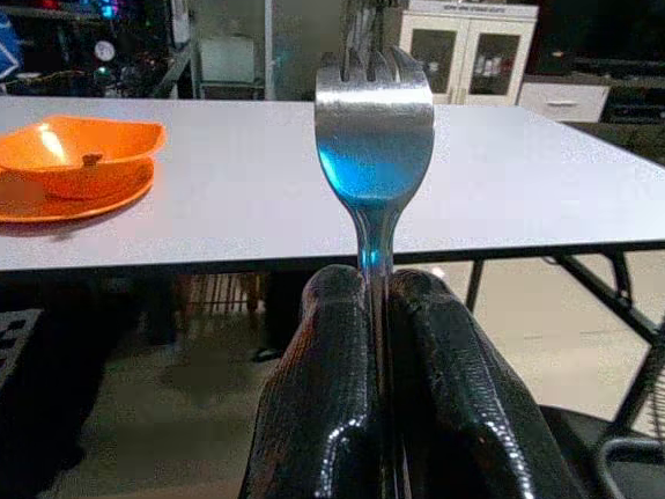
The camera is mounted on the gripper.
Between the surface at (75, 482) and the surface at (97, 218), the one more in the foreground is the surface at (97, 218).
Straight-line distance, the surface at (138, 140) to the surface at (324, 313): 56.2 cm.
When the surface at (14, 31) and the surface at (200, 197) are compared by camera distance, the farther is the surface at (14, 31).
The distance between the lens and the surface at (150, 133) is 56.3 cm.
